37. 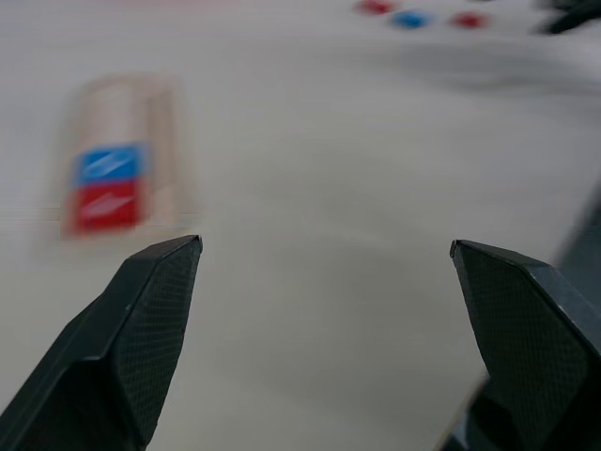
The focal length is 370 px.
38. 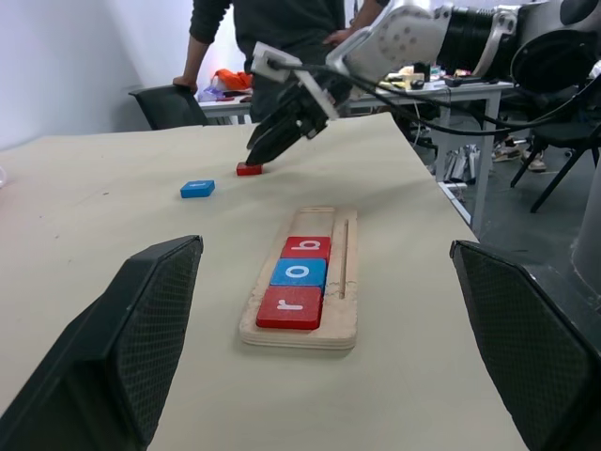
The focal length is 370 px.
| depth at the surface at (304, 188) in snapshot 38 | 36.1 cm |
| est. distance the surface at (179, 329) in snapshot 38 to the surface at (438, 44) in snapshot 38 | 34.0 cm |
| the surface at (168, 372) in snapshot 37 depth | 7.8 cm |
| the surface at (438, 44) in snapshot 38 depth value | 32.6 cm |
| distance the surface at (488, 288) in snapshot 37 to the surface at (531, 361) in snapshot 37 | 1.9 cm |
